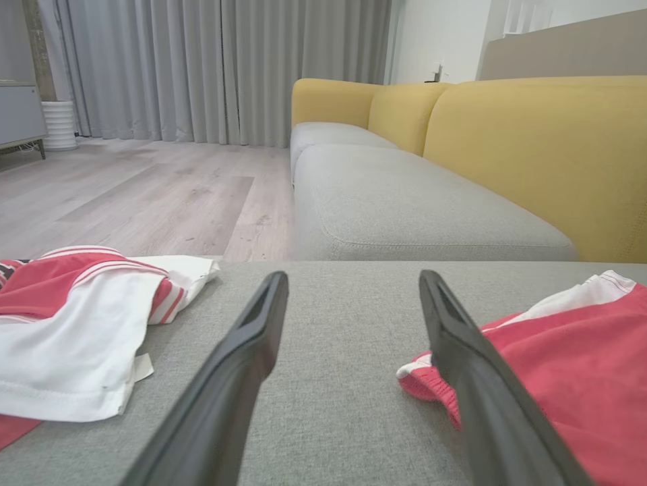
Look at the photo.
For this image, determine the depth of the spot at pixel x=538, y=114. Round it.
83cm
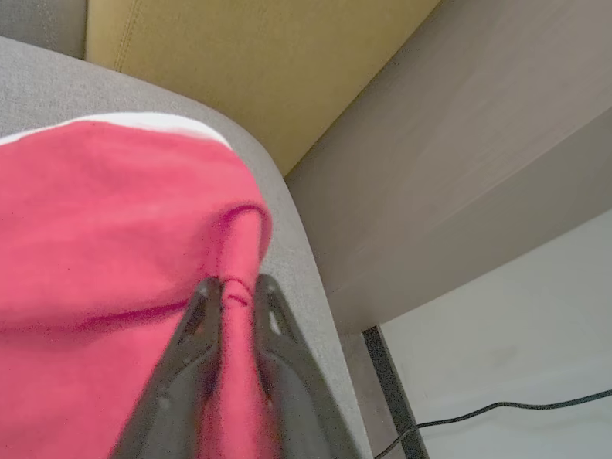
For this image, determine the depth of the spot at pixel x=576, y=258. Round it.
56cm
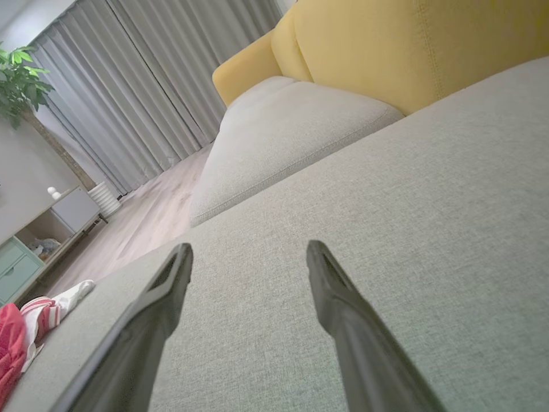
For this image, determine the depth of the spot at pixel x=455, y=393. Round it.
14cm
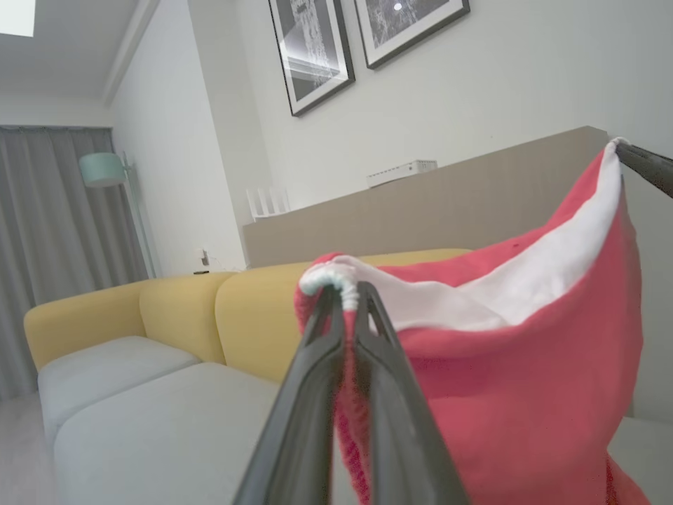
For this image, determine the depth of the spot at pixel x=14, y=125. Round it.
275cm
